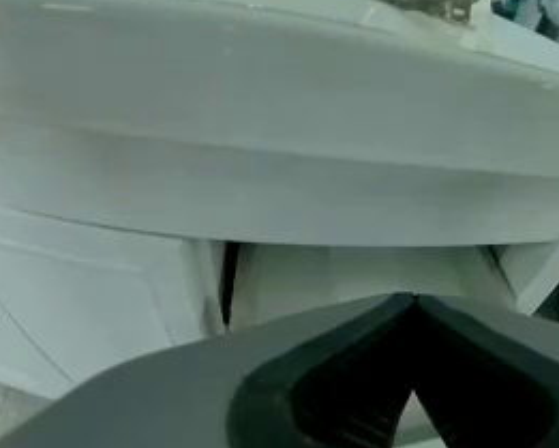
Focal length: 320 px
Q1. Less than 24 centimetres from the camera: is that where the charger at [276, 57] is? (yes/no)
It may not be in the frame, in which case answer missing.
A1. missing

